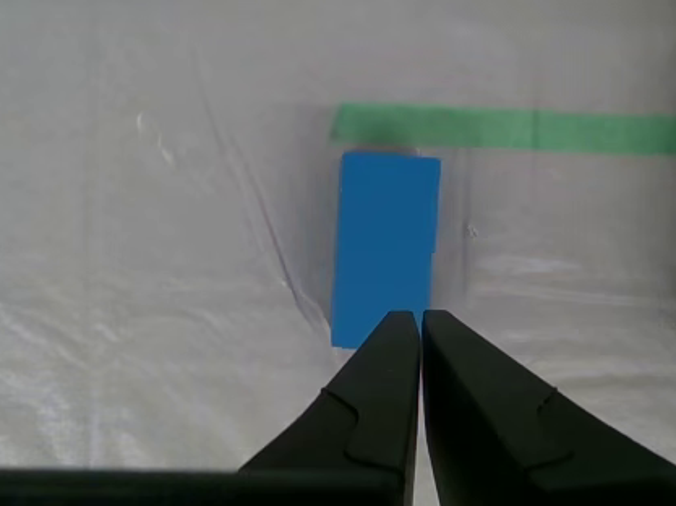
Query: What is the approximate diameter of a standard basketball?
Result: A standard basketball is approximately 24 centimetres in diameter.
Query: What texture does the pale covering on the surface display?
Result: Wrinkled and slightly shiny
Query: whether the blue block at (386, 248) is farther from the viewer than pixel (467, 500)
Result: Yes
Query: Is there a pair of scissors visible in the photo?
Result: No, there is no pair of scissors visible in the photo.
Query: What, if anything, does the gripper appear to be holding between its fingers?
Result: The gripper does not appear to be holding anything, as its fingers are closed together.
